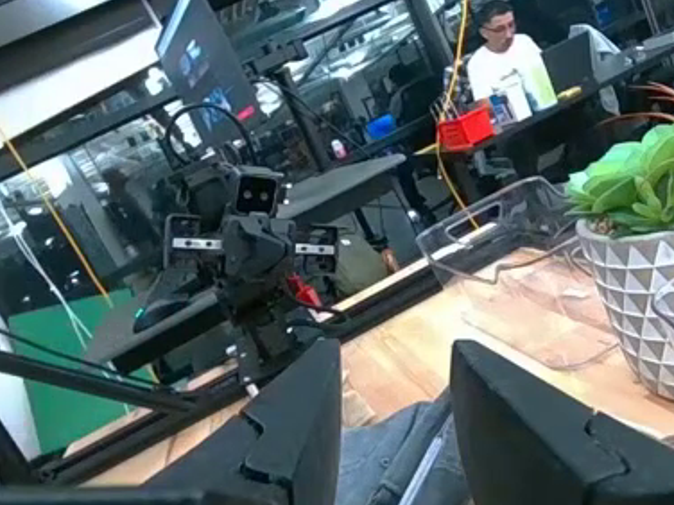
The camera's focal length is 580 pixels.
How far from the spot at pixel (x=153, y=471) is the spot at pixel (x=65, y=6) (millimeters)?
They're about 2977 mm apart.

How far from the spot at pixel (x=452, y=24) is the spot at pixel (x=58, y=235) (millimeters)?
They're about 2601 mm apart.

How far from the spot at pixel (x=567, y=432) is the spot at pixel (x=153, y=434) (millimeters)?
They're about 764 mm apart.

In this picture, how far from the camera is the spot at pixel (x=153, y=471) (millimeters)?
The camera is 669 mm from the spot at pixel (x=153, y=471).

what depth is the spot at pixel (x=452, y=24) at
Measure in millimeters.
Around 3526 mm.

